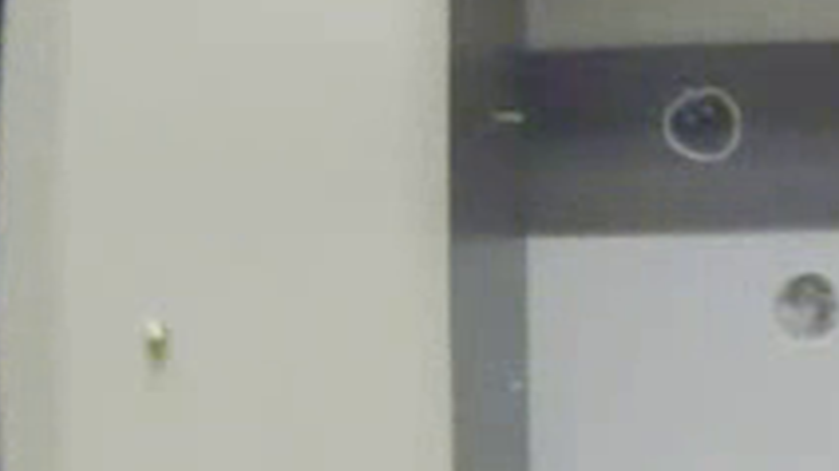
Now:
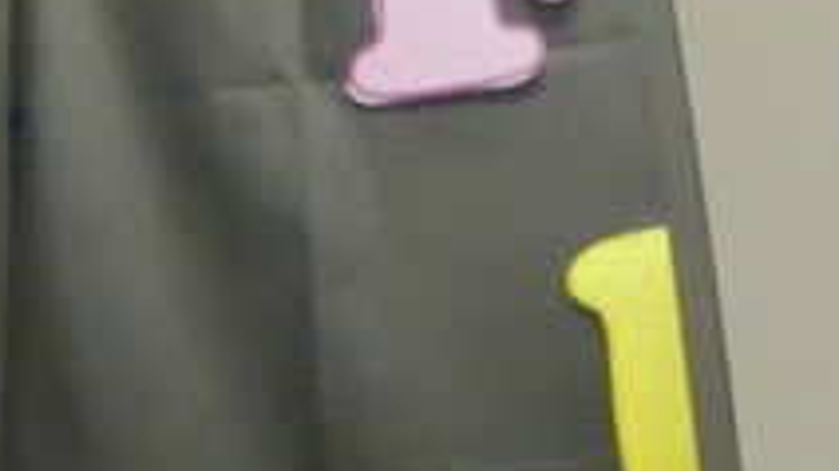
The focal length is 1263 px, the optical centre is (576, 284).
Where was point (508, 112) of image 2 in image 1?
out of view
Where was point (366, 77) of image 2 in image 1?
out of view
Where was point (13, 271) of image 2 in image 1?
out of view
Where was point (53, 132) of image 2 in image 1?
out of view
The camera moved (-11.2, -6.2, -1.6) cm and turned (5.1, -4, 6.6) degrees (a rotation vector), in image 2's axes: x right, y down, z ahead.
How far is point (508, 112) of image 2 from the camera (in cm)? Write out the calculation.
Same point in image 1: out of view, so can't triangulate
Estimated depth ≈ 111.0 cm
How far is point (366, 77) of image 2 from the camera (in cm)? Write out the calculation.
Same point in image 1: out of view, so can't triangulate
Estimated depth ≈ 113.2 cm
